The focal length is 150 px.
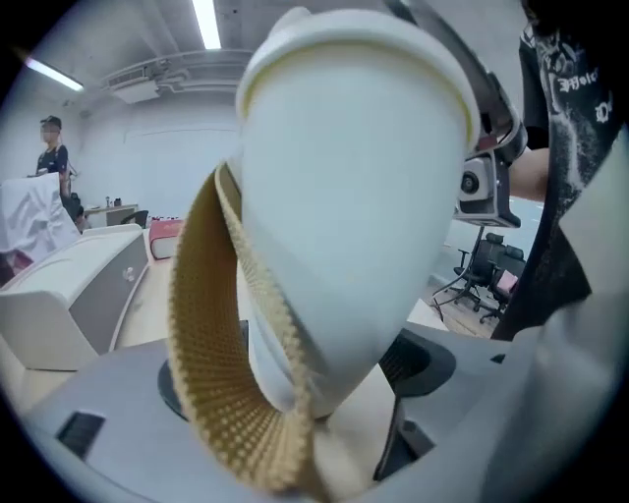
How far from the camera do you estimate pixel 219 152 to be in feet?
7.046

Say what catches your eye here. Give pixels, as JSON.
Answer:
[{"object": "travel cup", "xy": [353, 195]}]

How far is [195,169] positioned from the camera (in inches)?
81.70

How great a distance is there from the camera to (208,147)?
204.8 cm
